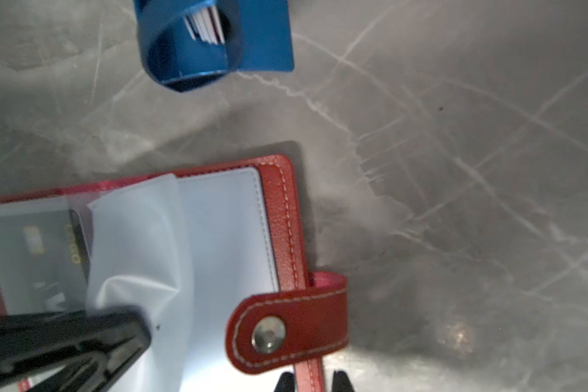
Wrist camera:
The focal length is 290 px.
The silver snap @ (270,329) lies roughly 3 centimeters from the fingertips.
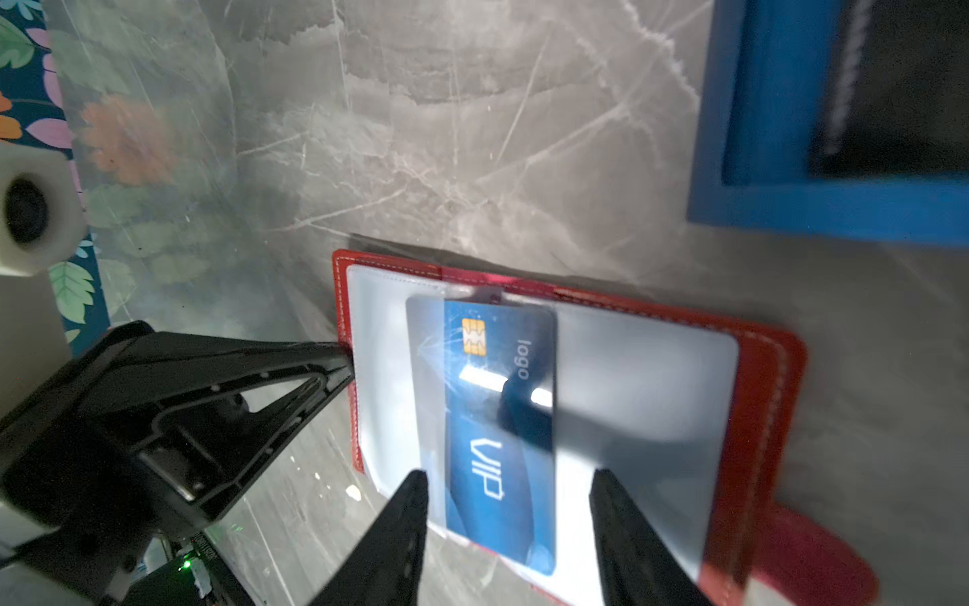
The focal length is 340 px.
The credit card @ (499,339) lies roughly 4 centimeters from the fingertips.
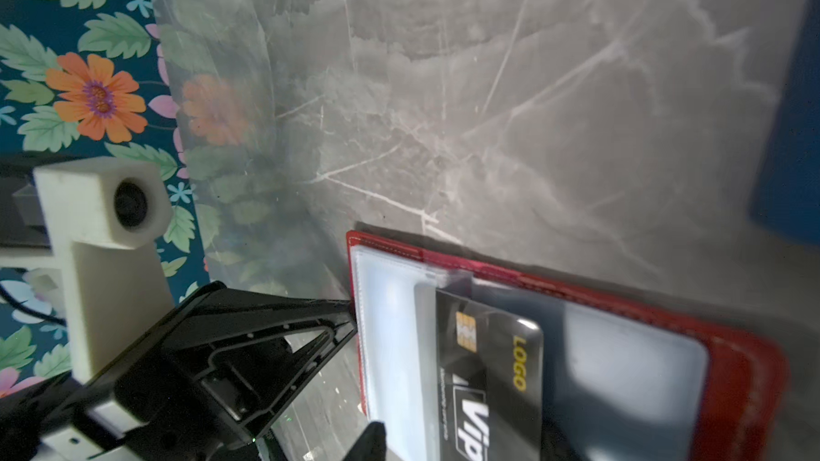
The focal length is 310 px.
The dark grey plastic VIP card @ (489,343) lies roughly 3 centimeters from the fingertips.
